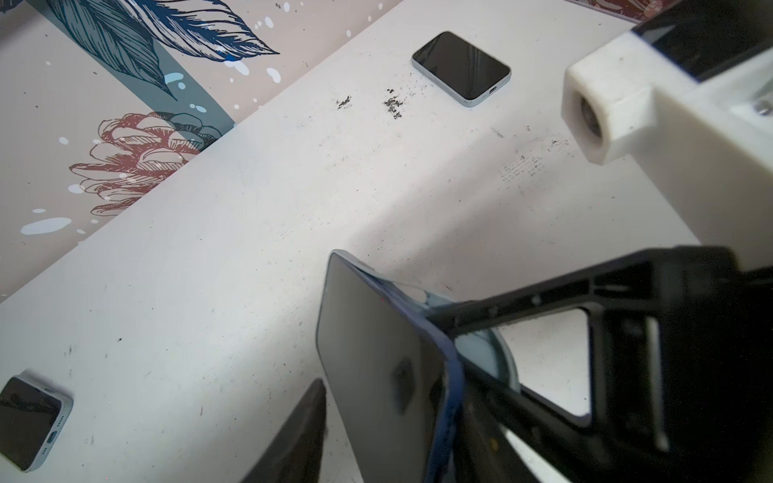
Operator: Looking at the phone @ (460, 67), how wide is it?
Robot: 8.0 cm
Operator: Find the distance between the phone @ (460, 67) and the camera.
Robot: 38.7 cm
